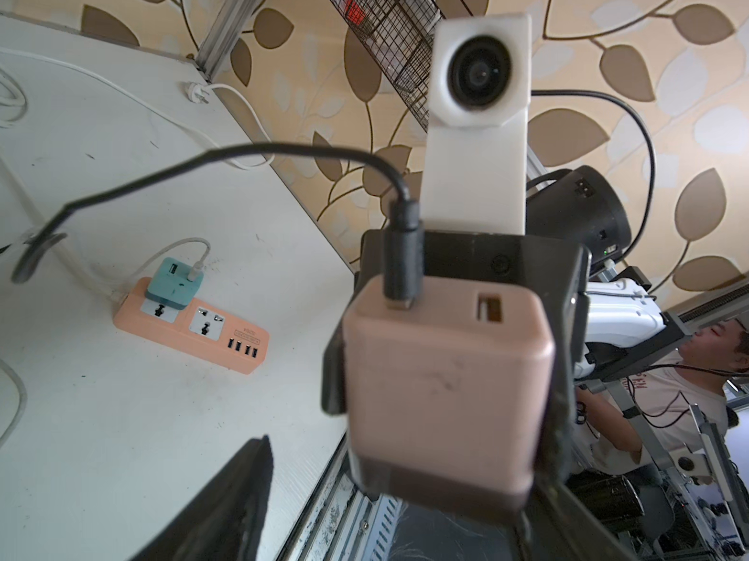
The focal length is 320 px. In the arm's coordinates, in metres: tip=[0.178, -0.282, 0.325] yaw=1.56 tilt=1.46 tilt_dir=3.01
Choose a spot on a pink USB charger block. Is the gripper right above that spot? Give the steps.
Pink USB charger block: pixel (445, 385)
Where the gripper would land: (385, 454)
Error right in the image ≈ -0.021 m, after correcting for the viewing angle (in raw pixels, the point is right of the landing spot)
Error up in the image ≈ -0.007 m, after correcting for the viewing angle (in raw pixels, the point is above the landing spot)
Image right, in the arm's axes = (cos(yaw), sin(yaw)) = (cos(1.56), sin(1.56)) = (0.011, 1.000)
Image up, in the arm's axes = (-sin(yaw), cos(yaw)) = (-1.000, 0.011)
Move = error right × image right + error up × image up = -0.021 × (0.011, 1.000) + (-0.007) × (-1.000, 0.011) = (0.007, -0.021) m
Goal = tip + move = (0.178, -0.282) + (0.007, -0.021) = (0.185, -0.303) m
Distance to move = √(0.007² + (-0.021)²) = 0.022 m
Lined up (within 0.02 m)? 0.022 ≥ 0.02, so no
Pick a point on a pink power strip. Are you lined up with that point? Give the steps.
Pink power strip: pixel (192, 331)
Where the gripper would land: (385, 454)
Error right in the image ≈ -0.037 m
Error up in the image ≈ 0.209 m
Image right, in the arm's axes = (cos(yaw), sin(yaw)) = (cos(1.56), sin(1.56)) = (0.011, 1.000)
Image up, in the arm's axes = (-sin(yaw), cos(yaw)) = (-1.000, 0.011)
Move = error right × image right + error up × image up = -0.037 × (0.011, 1.000) + 0.209 × (-1.000, 0.011) = (-0.209, -0.035) m
Goal = tip + move = (0.178, -0.282) + (-0.209, -0.035) = (-0.031, -0.317) m
Distance to move = √((-0.209)² + (-0.035)²) = 0.212 m
Lined up (within 0.02 m)? 0.212 ≥ 0.02, so no
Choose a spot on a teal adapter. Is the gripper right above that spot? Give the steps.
Teal adapter: pixel (176, 285)
Where the gripper would land: (385, 454)
Error right in the image ≈ -0.077 m
Error up in the image ≈ 0.215 m
Image right, in the arm's axes = (cos(yaw), sin(yaw)) = (cos(1.56), sin(1.56)) = (0.011, 1.000)
Image up, in the arm's axes = (-sin(yaw), cos(yaw)) = (-1.000, 0.011)
Move = error right × image right + error up × image up = -0.077 × (0.011, 1.000) + 0.215 × (-1.000, 0.011) = (-0.216, -0.075) m
Goal = tip + move = (0.178, -0.282) + (-0.216, -0.075) = (-0.038, -0.357) m
Distance to move = √((-0.216)² + (-0.075)²) = 0.229 m
Lined up (within 0.02 m)? 0.229 ≥ 0.02, so no
